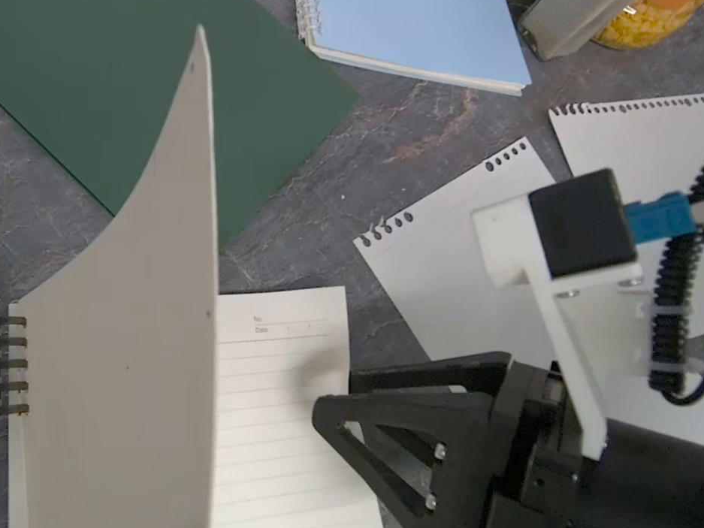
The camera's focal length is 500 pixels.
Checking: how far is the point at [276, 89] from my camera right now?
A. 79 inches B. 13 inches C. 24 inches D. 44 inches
B
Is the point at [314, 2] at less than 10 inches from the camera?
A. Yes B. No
B
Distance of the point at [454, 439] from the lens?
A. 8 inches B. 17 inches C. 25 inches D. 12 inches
A
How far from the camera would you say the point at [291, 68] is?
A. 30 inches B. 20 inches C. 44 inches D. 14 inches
D
